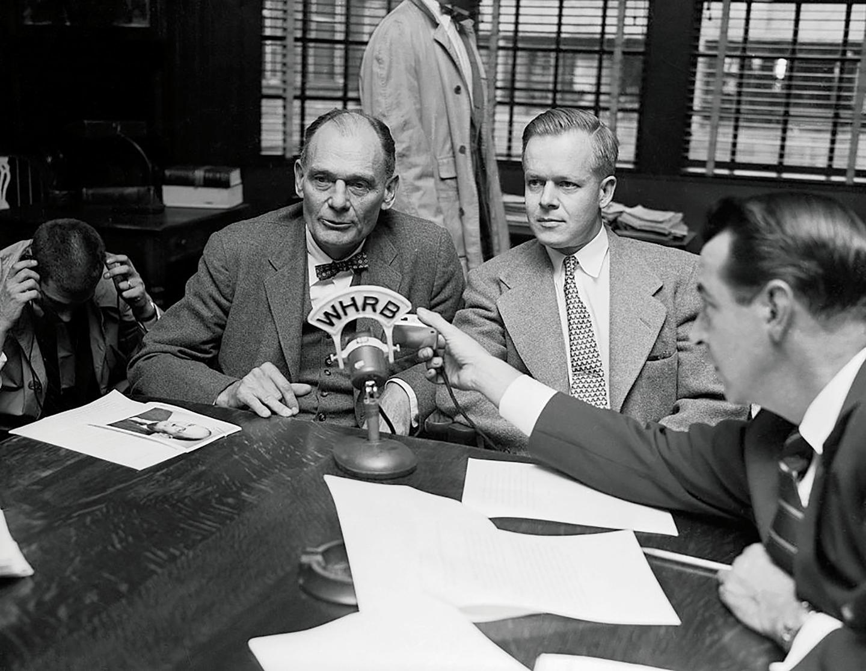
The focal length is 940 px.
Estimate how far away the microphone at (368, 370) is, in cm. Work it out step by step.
Edges: (358, 285), (364, 478)
Real size parallel to the image plane ≈ 31.5 cm
Apparent size = √((364 − 358)² + (478 − 285)²) = 193 px
Depth = focal length × real size / apparent size = 940 × 31.5 / 193 = 153.4 cm
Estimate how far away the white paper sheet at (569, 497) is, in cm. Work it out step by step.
Edges: (461, 496), (672, 517)
Real size parallel to the image plane ≈ 31.6 cm
Apparent size = √((672 − 461)² + (517 − 496)²) = 212 px
Depth = focal length × real size / apparent size = 940 × 31.6 / 212 = 140.1 cm
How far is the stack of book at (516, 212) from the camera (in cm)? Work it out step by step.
Edges: (504, 194), (529, 230)
Real size parallel to the image plane ≈ 22.1 cm
Apparent size = √((529 − 504)² + (230 − 194)²) = 44 px
Depth = focal length × real size / apparent size = 940 × 22.1 / 44 = 472.1 cm
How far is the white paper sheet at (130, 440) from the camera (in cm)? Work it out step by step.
Edges: (10, 432), (240, 427)
Real size parallel to the image plane ≈ 39.3 cm
Apparent size = √((240 − 10)² + (432 − 427)²) = 230 px
Depth = focal length × real size / apparent size = 940 × 39.3 / 230 = 160.6 cm
